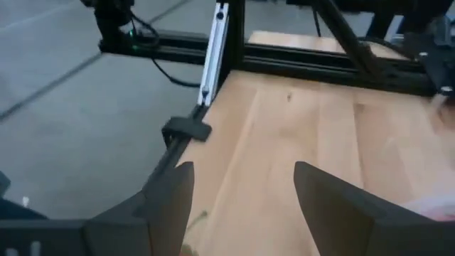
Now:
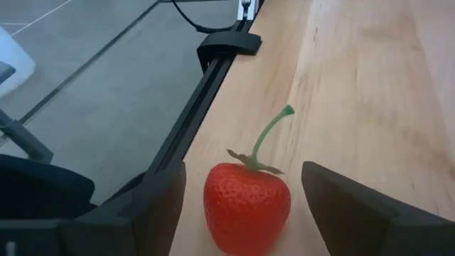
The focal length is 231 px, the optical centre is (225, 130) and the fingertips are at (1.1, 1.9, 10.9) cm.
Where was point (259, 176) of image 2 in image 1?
out of view
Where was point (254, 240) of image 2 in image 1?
out of view
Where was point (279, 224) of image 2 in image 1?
out of view
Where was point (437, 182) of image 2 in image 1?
out of view
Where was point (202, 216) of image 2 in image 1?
out of view
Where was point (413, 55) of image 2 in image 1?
[311, 158]
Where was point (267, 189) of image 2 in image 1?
out of view
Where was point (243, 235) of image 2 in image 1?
out of view
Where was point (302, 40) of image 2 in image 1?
[240, 134]
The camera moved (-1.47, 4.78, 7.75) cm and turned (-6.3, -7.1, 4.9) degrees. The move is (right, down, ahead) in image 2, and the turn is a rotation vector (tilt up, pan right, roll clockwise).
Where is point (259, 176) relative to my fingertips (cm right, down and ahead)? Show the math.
Same point in image 1: out of view, so can't triangulate
Depth by eye ≈ 10.0 cm
Right of the camera = (x - centre x) × depth / focal length = (259 - 225) × 10.0 / 231 = 1.5 cm
Down from the camera = (y - centre y) × depth / focal length = (176 - 130) × 10.0 / 231 = 2.0 cm
Offset = (right, down, depth) - fingertips = (1.5, 2.0, 10.0) - (1.1, 1.9, 10.9) = (0.4, 0.1, -0.9) cm
Would the fingertips close on that exact spot? yes
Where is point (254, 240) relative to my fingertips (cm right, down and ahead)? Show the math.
Same point in image 1: out of view, so can't triangulate
Depth by eye ≈ 9.5 cm
Right of the camera = (x - centre x) × depth / focal length = (254 - 225) × 9.5 / 231 = 1.2 cm
Down from the camera = (y - centre y) × depth / focal length = (240 - 130) × 9.5 / 231 = 4.5 cm
Offset = (right, down, depth) - fingertips = (1.2, 4.5, 9.5) - (1.1, 1.9, 10.9) = (0.1, 2.6, -1.4) cm
Would the fingertips close on that exact spot? no
